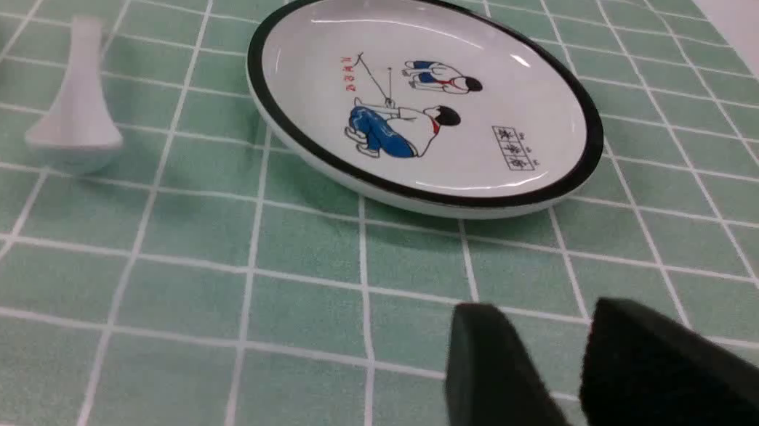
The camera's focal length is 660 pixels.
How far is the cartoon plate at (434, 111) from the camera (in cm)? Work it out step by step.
Actual span ≈ 18.6 cm
Edges: (249, 47), (597, 163)
Apparent span = √((597 − 249)² + (163 − 47)²) = 367 px
Depth = focal length × actual span ÷ apparent span = 660 × 18.6 ÷ 367 = 33.4 cm
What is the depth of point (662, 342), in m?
0.093
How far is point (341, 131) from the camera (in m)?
0.339
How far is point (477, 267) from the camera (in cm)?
29.6
